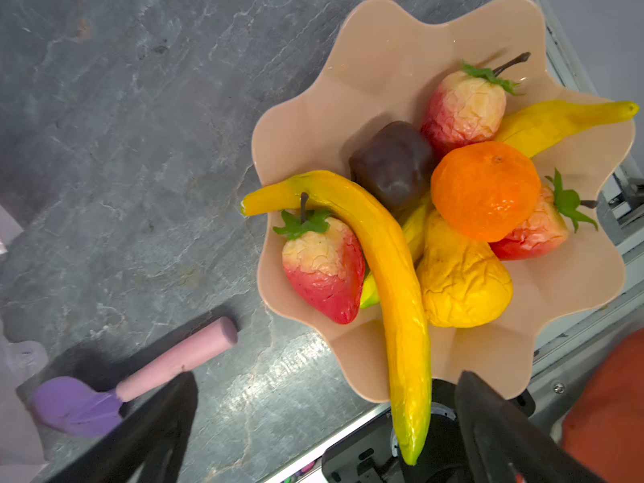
Operator: how far is the wavy plate @ x=353, y=83 from the orange-red glove @ x=637, y=397 in real life
A. 0.655 meters B. 1.261 meters C. 0.340 meters D. 0.176 meters
Robot: C. 0.340 meters
Operator: For the wavy plate @ x=353, y=83 and the orange-red glove @ x=637, y=397, whose distance to the camera is larger?
A. the wavy plate B. the orange-red glove
Robot: B. the orange-red glove
Operator: Which object has the greater depth, point x=395, y=274 or point x=149, y=120?
A. point x=149, y=120 B. point x=395, y=274
Robot: A. point x=149, y=120
Operator: How far does the fruits @ x=483, y=191 lie from the point of view of this shot?
A. 0.075 meters B. 0.157 meters C. 0.035 meters D. 0.329 meters
Robot: B. 0.157 meters
Operator: What distance is there between point x=149, y=120 and the fruits @ x=483, y=191?
A. 0.473 meters B. 0.837 meters C. 0.151 meters D. 0.267 meters
Robot: D. 0.267 meters
Operator: Point x=395, y=274 to point x=200, y=194, how far?
A. 0.123 meters B. 0.381 meters C. 0.180 meters D. 0.262 meters
Robot: C. 0.180 meters
